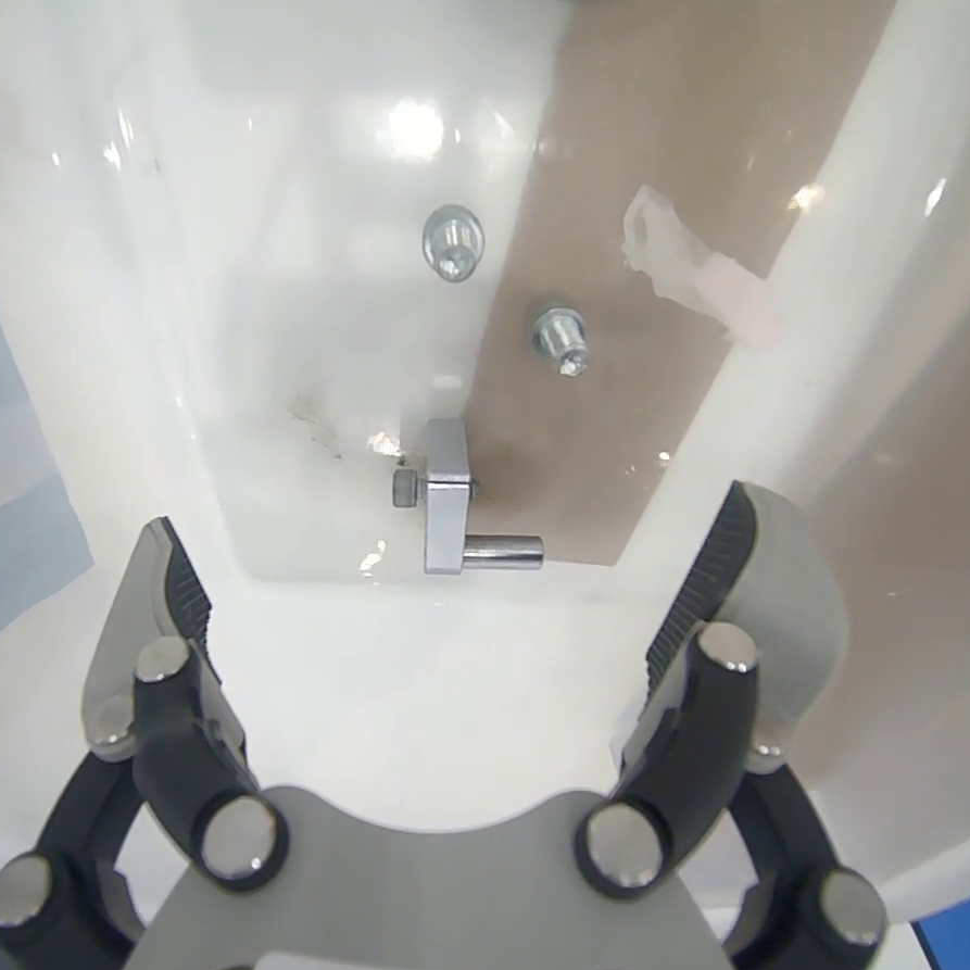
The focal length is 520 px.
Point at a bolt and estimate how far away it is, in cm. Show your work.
Pixel: (452, 244)
Endpoints: (429, 218), (477, 265)
Size in the image = sqrt((477 - 429)^2 + (265 - 218)^2) = 67 px
Actual size ≈ 1.4 cm
Depth = focal length * actual size / size in the image = 520 * 1.4 / 67 = 10.9 cm
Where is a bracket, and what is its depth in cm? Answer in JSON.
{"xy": [448, 512], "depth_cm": 13.4}
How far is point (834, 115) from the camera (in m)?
0.097
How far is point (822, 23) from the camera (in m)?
0.087
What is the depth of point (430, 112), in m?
0.095
